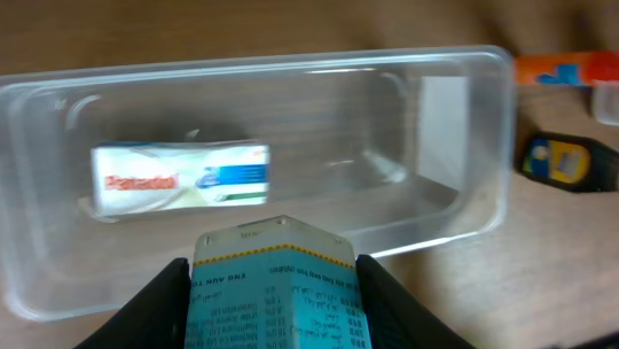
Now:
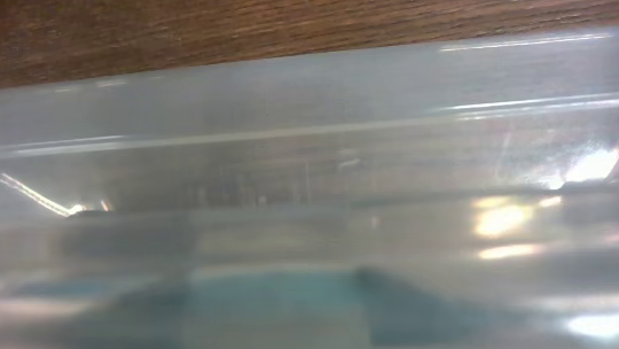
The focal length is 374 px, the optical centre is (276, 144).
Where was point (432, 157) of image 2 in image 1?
[281, 122]
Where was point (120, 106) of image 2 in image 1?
[149, 98]
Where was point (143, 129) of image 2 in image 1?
[158, 109]
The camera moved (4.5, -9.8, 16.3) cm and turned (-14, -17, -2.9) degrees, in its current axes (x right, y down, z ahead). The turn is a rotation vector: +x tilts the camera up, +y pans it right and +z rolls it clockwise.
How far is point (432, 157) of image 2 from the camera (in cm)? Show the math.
Same point in image 1: (281, 122)
Lens distortion: small
With the camera's turn undone = (281, 122) rotated by (14, 17, 2.9) degrees = (403, 26)
Shift in y = 26 - 157 = -131 px
Pixels from centre = 26 - 144 = -118 px
Depth = (focal length × move down - pixels from centre × move ahead) / shift = (374 × (-9.8) - (-118) × 16.3) / (-131) = (-3665.2 - (-1923.4)) / (-131) = -1741.8 / (-131) = 13.3 cm
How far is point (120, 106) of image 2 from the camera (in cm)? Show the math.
Same point in image 1: (149, 98)
Lens distortion: small
With the camera's turn undone = (149, 98) rotated by (14, 17, 2.9) degrees = (266, 1)
Shift in x = 266 - 120 = 146 px
Pixels from centre = 266 - 276 = -10 px
Depth = (focal length × move right - pixels from centre × move ahead) / shift = (374 × 4.5 - (-10) × 16.3) / 146 = (1683 - (-163)) / 146 = 1846 / 146 = 12.6 cm
